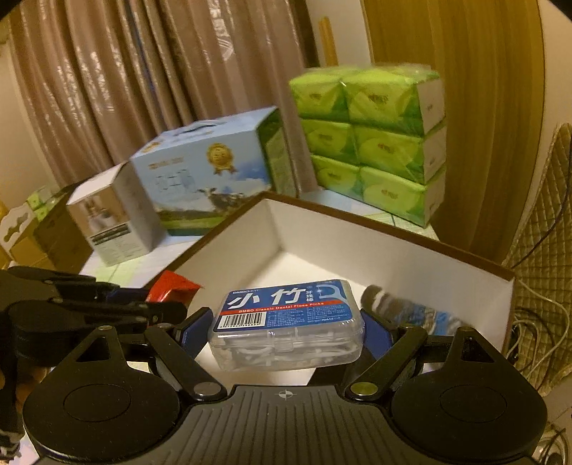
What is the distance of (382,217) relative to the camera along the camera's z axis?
1.513 feet

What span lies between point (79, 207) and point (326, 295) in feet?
1.778

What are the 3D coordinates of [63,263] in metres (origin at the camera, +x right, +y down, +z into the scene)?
(-1.030, 0.068, 0.927)

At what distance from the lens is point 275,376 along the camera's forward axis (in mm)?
283

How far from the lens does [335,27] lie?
0.546 m

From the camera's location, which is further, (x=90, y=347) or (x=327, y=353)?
(x=327, y=353)

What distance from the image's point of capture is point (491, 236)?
65.4cm

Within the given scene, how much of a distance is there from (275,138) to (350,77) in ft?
0.527

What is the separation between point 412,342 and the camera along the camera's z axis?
7.8cm

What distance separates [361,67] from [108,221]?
0.558 meters

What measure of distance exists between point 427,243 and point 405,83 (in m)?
0.208

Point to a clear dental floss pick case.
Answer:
(286, 322)

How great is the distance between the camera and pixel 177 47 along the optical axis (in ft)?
3.100

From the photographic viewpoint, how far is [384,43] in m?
0.356

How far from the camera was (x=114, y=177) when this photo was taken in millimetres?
440

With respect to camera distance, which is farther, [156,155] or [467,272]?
[156,155]

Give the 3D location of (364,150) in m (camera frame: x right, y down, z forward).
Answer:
(0.134, -0.166, 0.419)

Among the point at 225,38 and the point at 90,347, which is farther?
the point at 225,38
